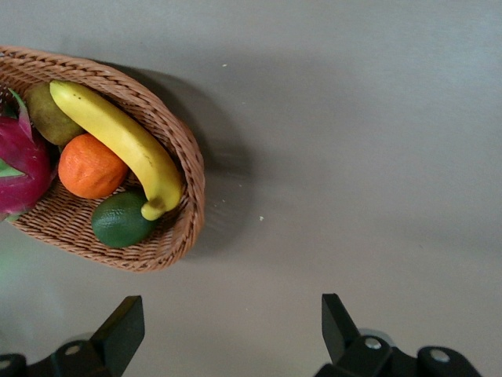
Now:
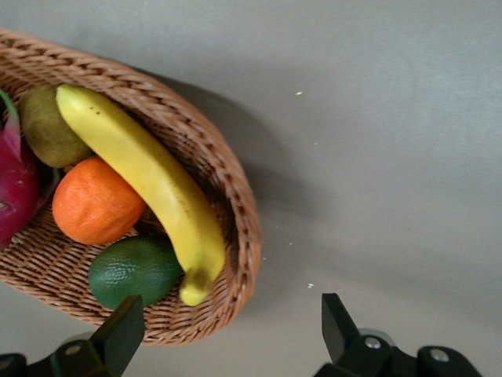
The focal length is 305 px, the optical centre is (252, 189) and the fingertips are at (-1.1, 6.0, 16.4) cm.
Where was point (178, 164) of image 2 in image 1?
[145, 131]
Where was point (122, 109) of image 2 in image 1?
[101, 95]
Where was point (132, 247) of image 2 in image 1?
[120, 198]
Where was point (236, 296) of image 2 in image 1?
[192, 222]
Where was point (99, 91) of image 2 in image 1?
[80, 82]
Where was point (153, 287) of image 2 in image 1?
[137, 225]
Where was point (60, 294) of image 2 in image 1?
[76, 243]
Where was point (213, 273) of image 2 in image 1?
[168, 202]
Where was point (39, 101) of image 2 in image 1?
[39, 95]
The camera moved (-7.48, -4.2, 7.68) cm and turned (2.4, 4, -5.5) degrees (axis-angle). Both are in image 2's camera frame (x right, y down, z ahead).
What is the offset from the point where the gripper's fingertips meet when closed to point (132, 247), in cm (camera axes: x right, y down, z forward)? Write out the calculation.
Match in image 1: (120, 198)
Lens distortion: small
Without the rotation = (120, 198) rotated by (-2.4, -4, 5.5) degrees = (93, 197)
Disparity in y = 197 − 247 = -50 px
Pixels from centre = 197 − 189 = 8 px
Depth = (focal length × move down − pixels from centre × move ahead) / disparity = (305 × (-4.2) − 8 × 7.68) / (-50) = (-1281 − 61.44) / (-50) = -1342.44 / (-50) = 26.8 cm
Right of the camera = (x − centre x) × depth / focal length = (132 − 252) × 26.8 / 305 = -10.5 cm
Down from the camera = (y − centre y) × depth / focal length = (247 − 189) × 26.8 / 305 = 5.1 cm
Offset = (right, down, depth) − fingertips = (-10.5, 5.1, 26.8) − (-1.1, 6.0, 16.4) = (-9.4, -0.9, 10.4) cm
Between the fingers? no
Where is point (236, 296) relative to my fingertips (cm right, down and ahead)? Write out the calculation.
Match in image 1: (192, 222)
Lens distortion: small
Without the rotation = (192, 222) rotated by (-2.4, -4, 5.5) degrees = (166, 229)
Disparity in x = 166 − 236 = -70 px
Pixels from centre = 166 − 252 = -86 px
Depth = (focal length × move right − pixels from centre × move ahead) / disparity = (305 × (-7.48) − (-86) × 7.68) / (-70) = (-2281.4 − (-660.48)) / (-70) = -1620.92 / (-70) = 23.2 cm
Right of the camera = (x − centre x) × depth / focal length = (236 − 252) × 23.2 / 305 = -1.2 cm
Down from the camera = (y − centre y) × depth / focal length = (296 − 189) × 23.2 / 305 = 8.1 cm
Offset = (right, down, depth) − fingertips = (-1.2, 8.1, 23.2) − (-1.1, 6.0, 16.4) = (-0.1, 2.1, 6.8) cm
Between the fingers? no
